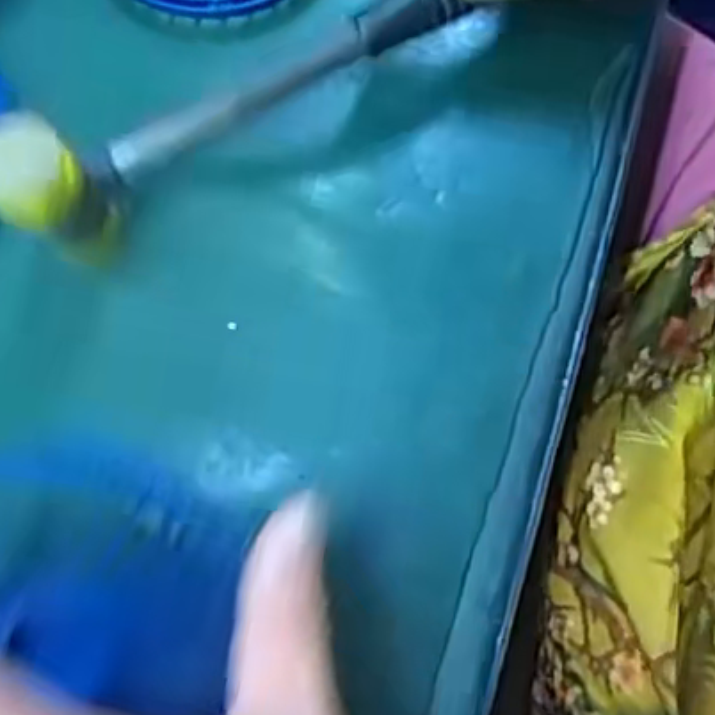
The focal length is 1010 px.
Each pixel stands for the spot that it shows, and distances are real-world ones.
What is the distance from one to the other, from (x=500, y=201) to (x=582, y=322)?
44 mm

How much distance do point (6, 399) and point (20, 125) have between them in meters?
0.083

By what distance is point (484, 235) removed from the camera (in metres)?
0.306

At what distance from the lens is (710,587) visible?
24.3 centimetres

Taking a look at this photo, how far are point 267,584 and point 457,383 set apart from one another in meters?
0.099

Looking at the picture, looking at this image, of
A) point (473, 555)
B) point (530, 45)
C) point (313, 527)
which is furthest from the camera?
point (530, 45)

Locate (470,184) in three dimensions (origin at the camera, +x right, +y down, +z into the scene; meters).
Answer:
(0.035, -0.054, 0.310)

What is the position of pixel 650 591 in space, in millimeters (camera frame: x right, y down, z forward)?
(88, 70, 311)

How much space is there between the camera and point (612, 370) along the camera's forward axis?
0.358m

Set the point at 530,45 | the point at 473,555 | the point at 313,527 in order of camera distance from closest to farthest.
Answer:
the point at 313,527, the point at 473,555, the point at 530,45

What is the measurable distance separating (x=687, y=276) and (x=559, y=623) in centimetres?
12.6

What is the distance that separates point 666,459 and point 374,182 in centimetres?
12.5

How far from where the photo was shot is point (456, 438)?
0.298m

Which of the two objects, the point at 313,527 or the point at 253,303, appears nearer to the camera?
the point at 313,527

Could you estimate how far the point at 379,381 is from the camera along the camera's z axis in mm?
302

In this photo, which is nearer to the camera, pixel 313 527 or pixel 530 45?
pixel 313 527

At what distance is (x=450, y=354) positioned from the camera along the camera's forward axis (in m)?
0.302

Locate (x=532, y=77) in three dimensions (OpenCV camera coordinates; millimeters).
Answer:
(58, -92, 326)

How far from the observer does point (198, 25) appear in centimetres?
31.9

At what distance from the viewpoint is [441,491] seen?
0.294m

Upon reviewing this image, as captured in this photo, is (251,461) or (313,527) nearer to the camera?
(313,527)

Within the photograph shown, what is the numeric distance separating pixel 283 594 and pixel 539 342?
118 mm

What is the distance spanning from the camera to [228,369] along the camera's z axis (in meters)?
0.301
